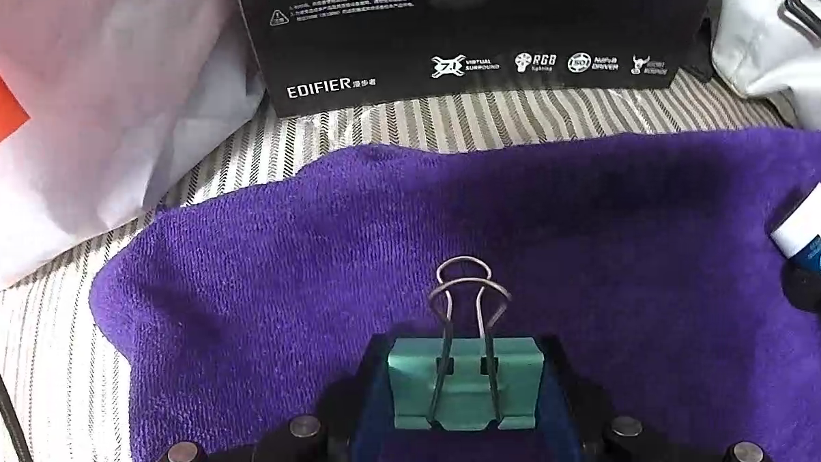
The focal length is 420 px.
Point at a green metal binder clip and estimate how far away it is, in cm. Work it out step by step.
Location: (450, 383)
Edges: (394, 343), (536, 343)
Apparent span = 536 - 394 = 142 px
Physical span ~ 3.9 cm
Depth = focal length * physical span / apparent span = 420 * 3.9 / 142 = 11.5 cm
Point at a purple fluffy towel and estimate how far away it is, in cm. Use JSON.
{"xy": [632, 248], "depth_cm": 14.7}
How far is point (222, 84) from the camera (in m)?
0.146
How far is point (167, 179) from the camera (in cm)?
13.9
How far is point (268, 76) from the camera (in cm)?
15.4
